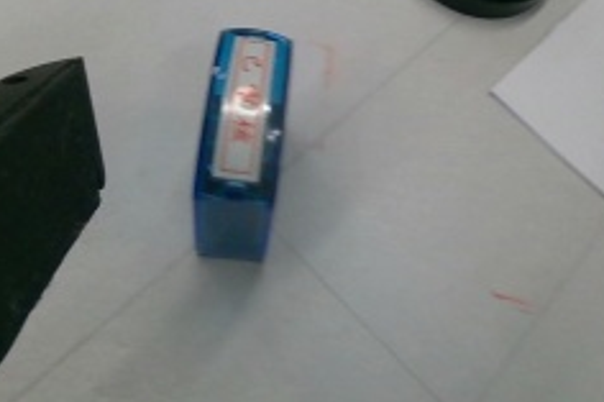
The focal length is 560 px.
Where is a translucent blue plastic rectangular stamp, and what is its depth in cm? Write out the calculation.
Location: (236, 180)
Edge pixels: (202, 139), (280, 148)
Size in the image = √((280 − 202)² + (148 − 139)²) = 79 px
Physical size ≈ 1.8 cm
Depth = focal length × physical size ÷ size in the image = 560 × 1.8 ÷ 79 = 12.8 cm
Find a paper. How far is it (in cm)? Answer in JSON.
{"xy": [572, 90], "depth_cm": 21.9}
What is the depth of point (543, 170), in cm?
20.1
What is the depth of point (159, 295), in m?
0.162
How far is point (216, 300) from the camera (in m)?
0.164
